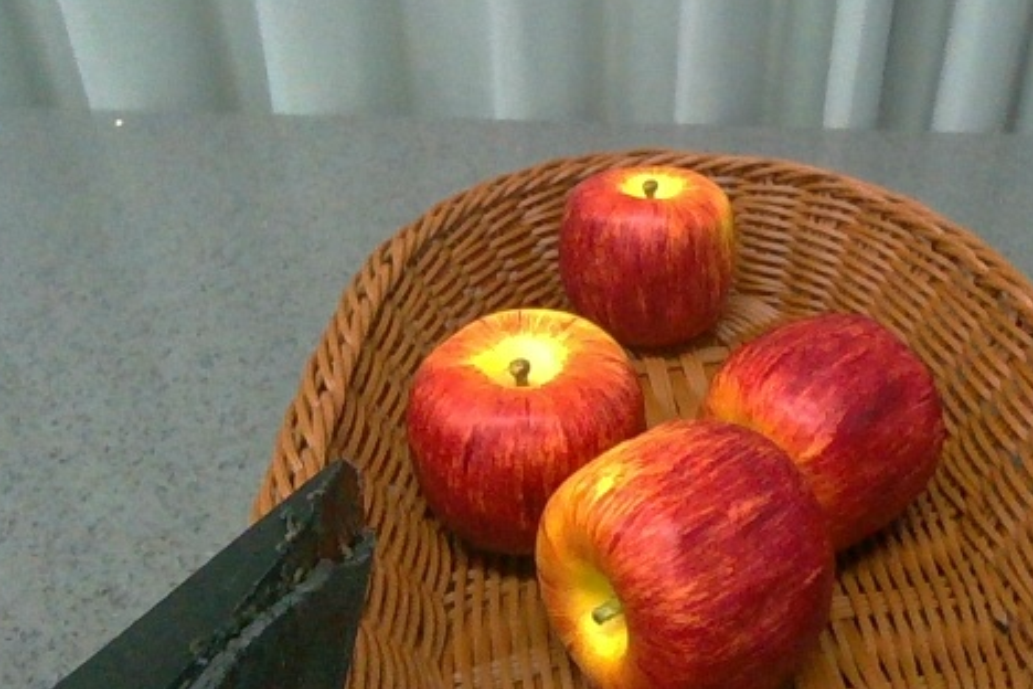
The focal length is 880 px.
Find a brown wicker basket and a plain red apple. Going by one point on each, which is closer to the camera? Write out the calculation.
Brown wicker basket: pixel (963, 676), depth: about 23.5 cm
Plain red apple: pixel (685, 555), depth: about 19.2 cm
Comparison: 19.2 < 23.5
Closer: plain red apple
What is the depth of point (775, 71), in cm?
65.5
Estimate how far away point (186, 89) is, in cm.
66.5
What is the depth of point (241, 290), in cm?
42.6
